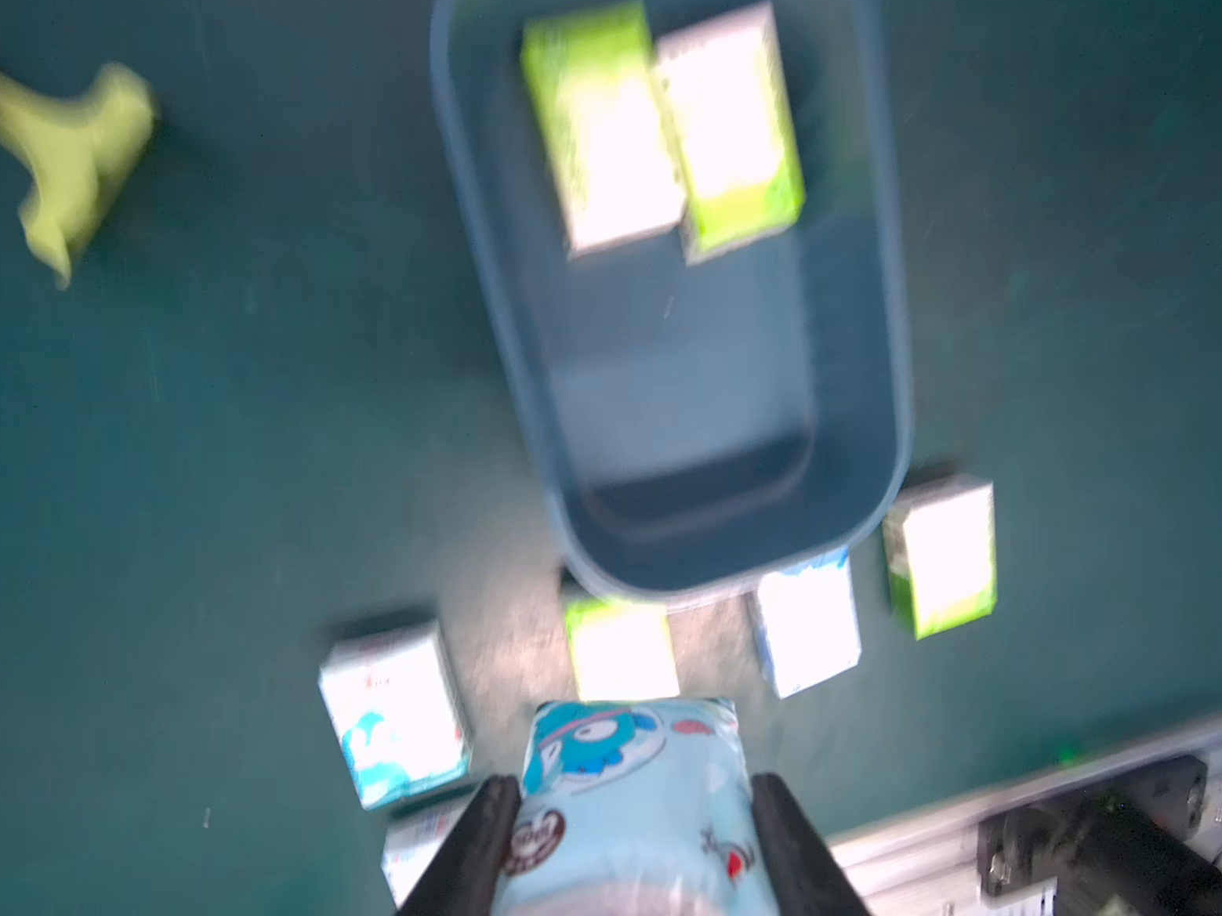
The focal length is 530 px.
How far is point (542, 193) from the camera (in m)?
0.24
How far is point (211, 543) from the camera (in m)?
0.25
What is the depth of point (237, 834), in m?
0.29
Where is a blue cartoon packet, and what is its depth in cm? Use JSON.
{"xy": [634, 835], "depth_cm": 7.1}
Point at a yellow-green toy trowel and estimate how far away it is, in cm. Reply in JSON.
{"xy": [81, 140], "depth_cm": 20.7}
